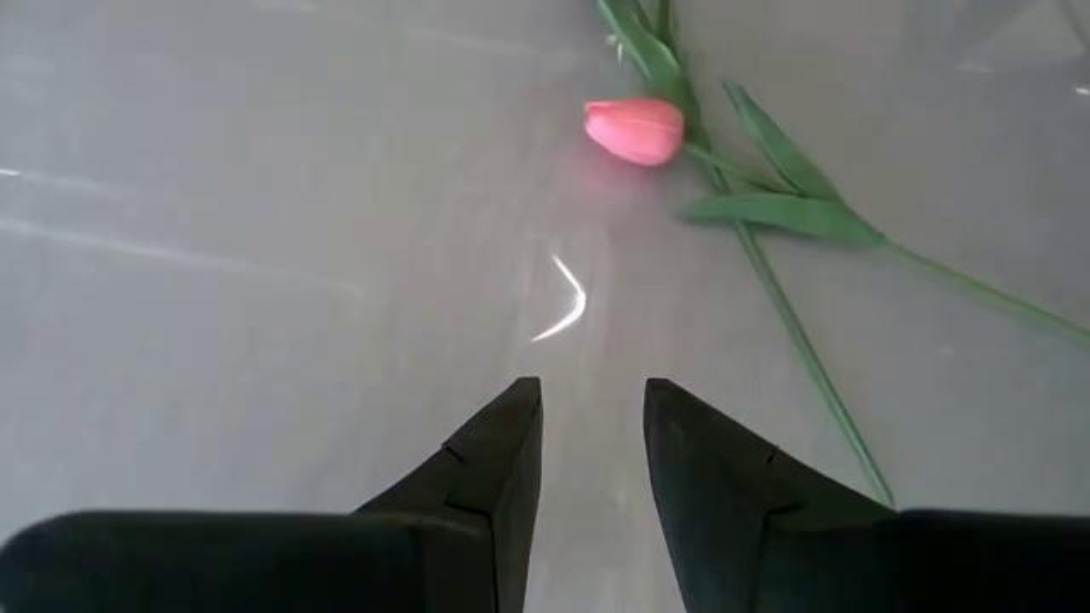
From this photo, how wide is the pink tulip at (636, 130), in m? Roughly 0.029 m.
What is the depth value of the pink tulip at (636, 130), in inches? Roughly 10.0 in.
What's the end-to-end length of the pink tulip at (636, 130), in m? Roughly 0.045 m.
